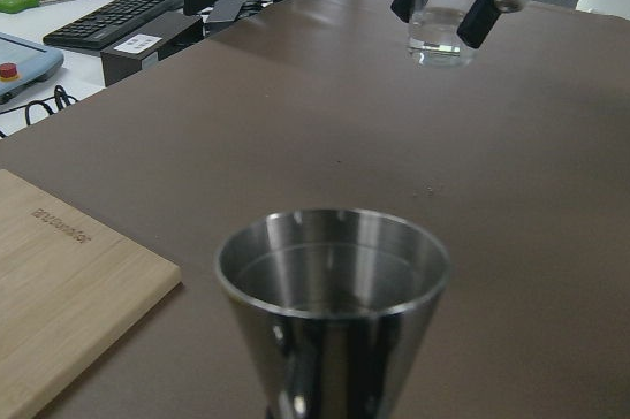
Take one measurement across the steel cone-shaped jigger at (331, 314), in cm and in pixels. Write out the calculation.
Physical span ≈ 4.9 cm
Edge pixels: (235, 314), (431, 314)
Span in the image = 431 − 235 = 196 px
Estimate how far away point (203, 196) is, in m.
0.544
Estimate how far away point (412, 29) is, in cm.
32.6
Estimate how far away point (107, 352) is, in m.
0.388
